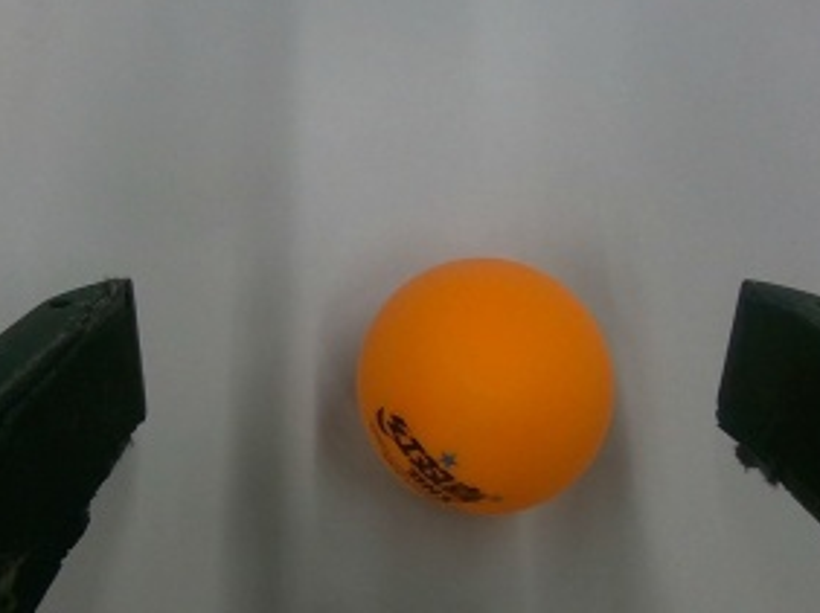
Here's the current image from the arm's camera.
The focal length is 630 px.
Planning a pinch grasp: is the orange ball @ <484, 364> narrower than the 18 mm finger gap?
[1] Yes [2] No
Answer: 2
